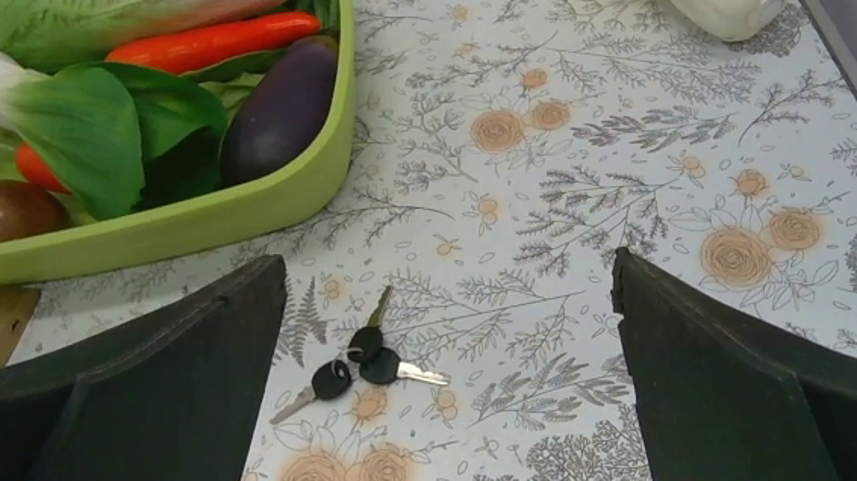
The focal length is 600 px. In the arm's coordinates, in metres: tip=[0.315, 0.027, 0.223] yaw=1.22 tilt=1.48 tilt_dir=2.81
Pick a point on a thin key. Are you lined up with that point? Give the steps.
Thin key: at (367, 342)
Going straight down, the gripper lands at: (524, 446)
Error right in the image ≈ -0.089 m
Error up in the image ≈ 0.059 m
Image right, in the arm's axes = (cos(yaw), sin(yaw)) = (cos(1.22), sin(1.22)) = (0.344, 0.939)
Image up, in the arm's axes = (-sin(yaw), cos(yaw)) = (-0.939, 0.344)
Move = error right · image right + error up · image up = -0.089 · (0.344, 0.939) + 0.059 · (-0.939, 0.344) = (-0.086, -0.063) m
New position = tip + move = (0.315, 0.027) + (-0.086, -0.063) = (0.229, -0.036) m
Length of the move = √((-0.086)² + (-0.063)²) = 0.107 m
Lined up (within 0.02 m)? 0.107 ≥ 0.02, so no
